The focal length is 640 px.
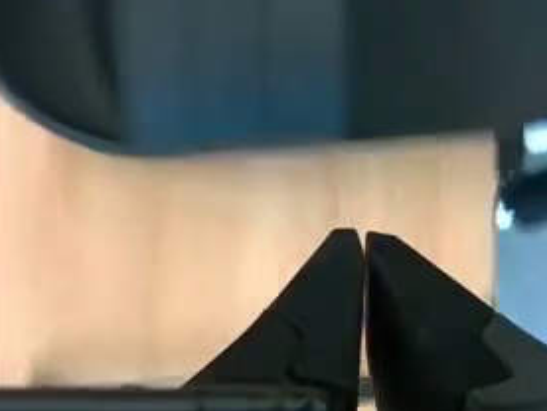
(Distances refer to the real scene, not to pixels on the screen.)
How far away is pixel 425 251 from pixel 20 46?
0.185 m

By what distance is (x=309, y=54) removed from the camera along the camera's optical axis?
0.227 m

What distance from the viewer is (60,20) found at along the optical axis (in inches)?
8.64

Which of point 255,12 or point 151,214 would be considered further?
point 151,214

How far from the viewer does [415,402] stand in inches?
2.94

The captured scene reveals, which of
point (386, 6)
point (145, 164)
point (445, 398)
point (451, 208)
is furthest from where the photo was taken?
point (451, 208)

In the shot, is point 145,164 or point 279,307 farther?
point 145,164

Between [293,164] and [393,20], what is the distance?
7.4 cm

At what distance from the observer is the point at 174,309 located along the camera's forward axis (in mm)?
265

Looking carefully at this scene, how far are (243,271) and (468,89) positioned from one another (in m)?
0.115

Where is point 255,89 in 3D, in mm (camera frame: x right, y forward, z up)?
(-6, 228, 42)

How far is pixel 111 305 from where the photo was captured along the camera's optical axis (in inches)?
10.37

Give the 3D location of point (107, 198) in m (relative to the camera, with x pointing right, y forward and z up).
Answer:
(-0.064, 0.256, 0.003)

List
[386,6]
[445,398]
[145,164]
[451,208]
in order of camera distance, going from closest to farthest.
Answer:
[445,398] → [386,6] → [145,164] → [451,208]

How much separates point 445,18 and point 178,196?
0.406ft

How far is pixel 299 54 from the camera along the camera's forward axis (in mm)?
227

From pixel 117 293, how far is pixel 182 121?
3.11 inches

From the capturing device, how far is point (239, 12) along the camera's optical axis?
0.227 metres

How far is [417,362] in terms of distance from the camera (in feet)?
0.239

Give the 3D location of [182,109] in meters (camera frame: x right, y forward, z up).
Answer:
(-0.032, 0.228, 0.034)

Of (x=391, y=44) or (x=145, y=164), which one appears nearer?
(x=391, y=44)

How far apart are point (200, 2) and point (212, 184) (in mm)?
73

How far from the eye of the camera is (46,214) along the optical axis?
0.850ft
